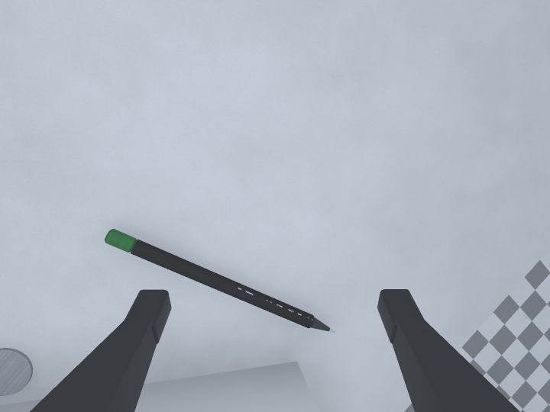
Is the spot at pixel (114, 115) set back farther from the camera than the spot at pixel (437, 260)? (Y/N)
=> N
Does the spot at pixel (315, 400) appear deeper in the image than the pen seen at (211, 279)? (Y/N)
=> Y
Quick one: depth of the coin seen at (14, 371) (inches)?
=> 6 inches
